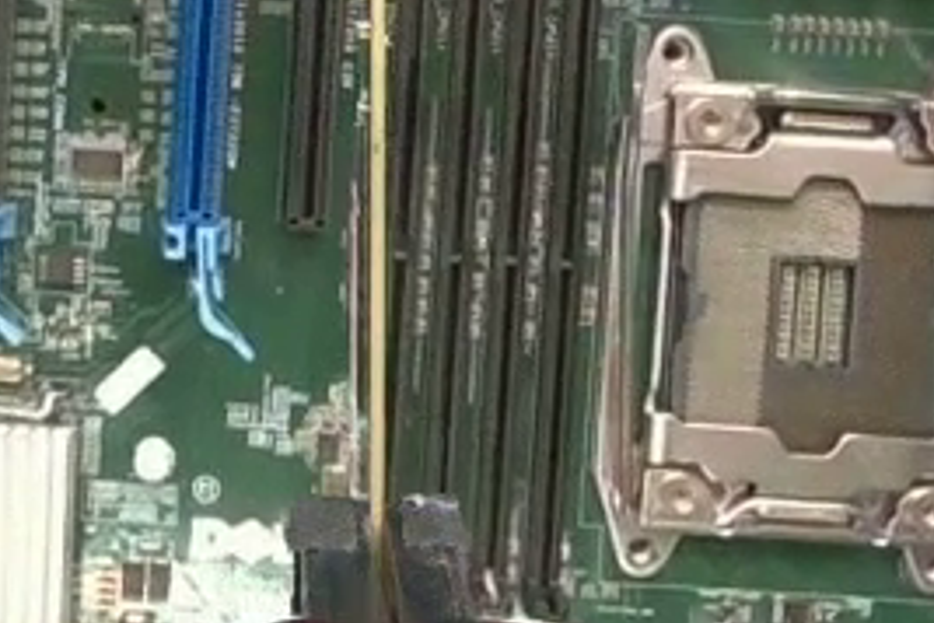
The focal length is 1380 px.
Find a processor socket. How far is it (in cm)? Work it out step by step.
Location: (816, 243)
Opposite edges: (799, 536), (825, 92)
Size in the image = √((825 - 799)² + (536 - 92)²) = 445 px
Real size ≈ 8.2 cm
Distance = focal length · real size / size in the image = 1380 · 8.2 / 445 = 25.4 cm
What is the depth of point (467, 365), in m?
0.256
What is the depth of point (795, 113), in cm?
25.4
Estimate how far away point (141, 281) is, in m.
0.259
